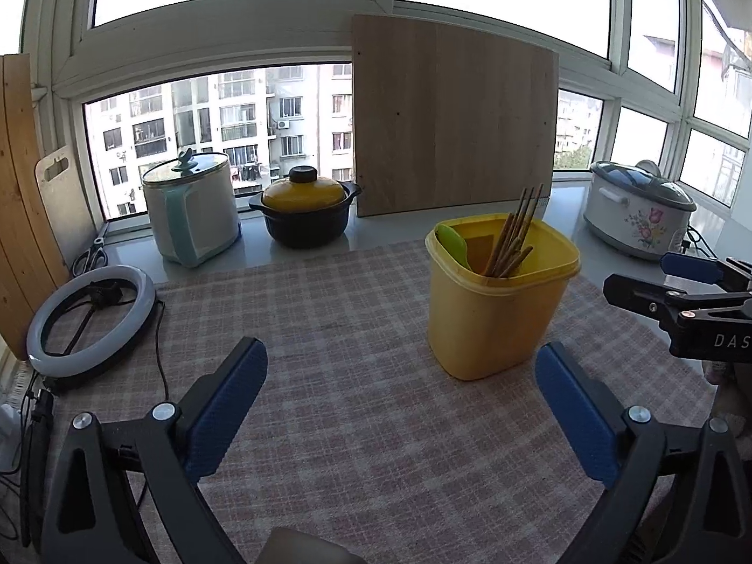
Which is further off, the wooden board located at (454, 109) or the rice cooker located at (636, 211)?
Of the wooden board located at (454, 109) and the rice cooker located at (636, 211), the more remote from the camera is the wooden board.
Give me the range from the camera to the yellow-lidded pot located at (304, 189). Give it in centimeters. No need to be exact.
The z-distance from the camera to the yellow-lidded pot located at (304, 189) is 53 cm.
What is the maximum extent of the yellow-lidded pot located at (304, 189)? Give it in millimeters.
The estimated length of the yellow-lidded pot located at (304, 189) is 137 mm.
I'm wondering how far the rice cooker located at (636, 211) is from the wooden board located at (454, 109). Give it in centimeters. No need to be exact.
The straight-line distance between the wooden board located at (454, 109) and the rice cooker located at (636, 211) is 44 cm.
